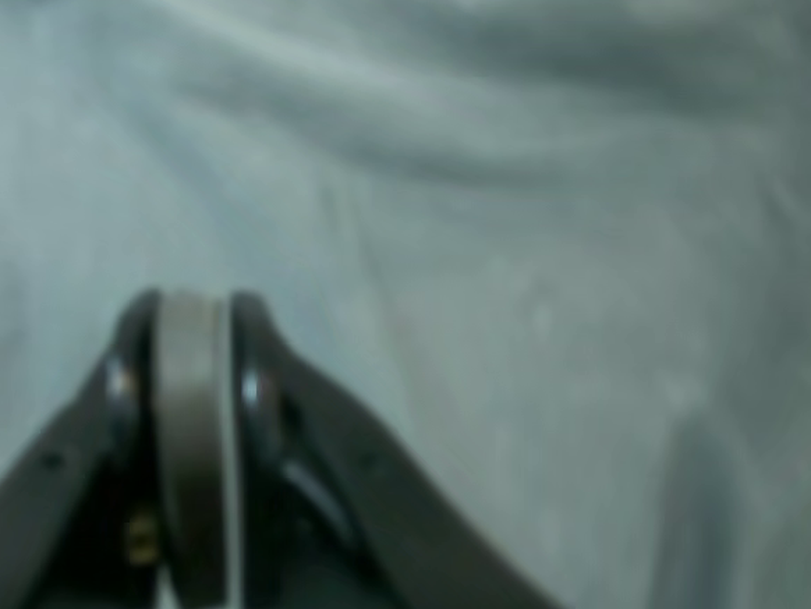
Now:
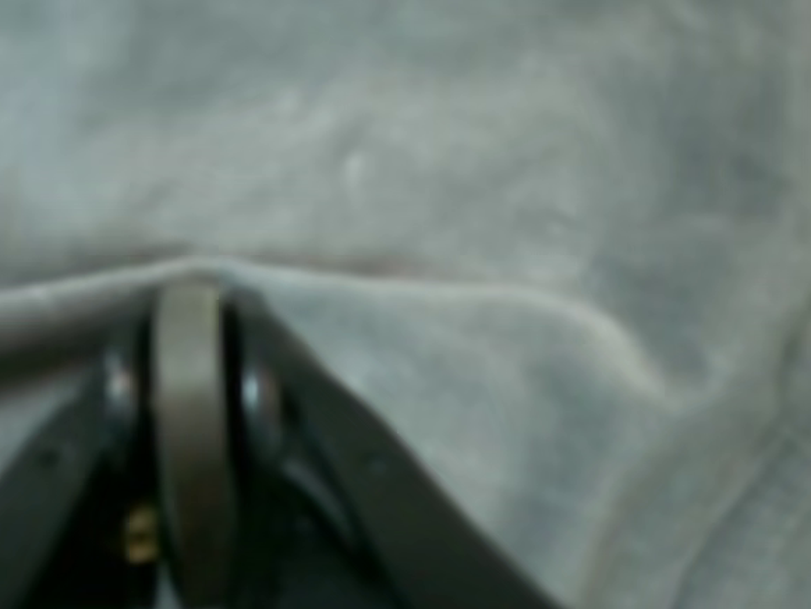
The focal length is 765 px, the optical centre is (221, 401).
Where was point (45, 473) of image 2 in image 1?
on the gripper
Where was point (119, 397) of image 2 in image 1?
on the gripper
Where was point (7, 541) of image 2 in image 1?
on the gripper
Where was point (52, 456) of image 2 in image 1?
on the gripper
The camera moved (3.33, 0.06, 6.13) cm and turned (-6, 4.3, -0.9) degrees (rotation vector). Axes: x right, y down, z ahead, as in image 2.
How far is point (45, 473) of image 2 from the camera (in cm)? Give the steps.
Same point in image 1: it moves with the camera, so can't triangulate
Estimated depth ≈ 8.2 cm
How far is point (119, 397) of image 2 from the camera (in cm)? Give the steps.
Same point in image 1: it moves with the camera, so can't triangulate
Estimated depth ≈ 9.3 cm
